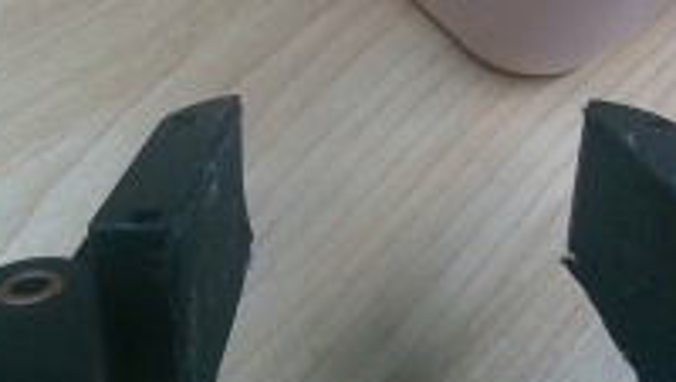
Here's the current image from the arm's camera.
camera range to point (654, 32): 17.0 cm.
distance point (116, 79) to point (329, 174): 5.3 cm.
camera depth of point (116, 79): 16.3 cm.
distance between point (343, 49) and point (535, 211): 5.6 cm.
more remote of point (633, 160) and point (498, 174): Point (498, 174).
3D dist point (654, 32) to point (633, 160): 9.6 cm.
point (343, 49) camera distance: 16.7 cm.
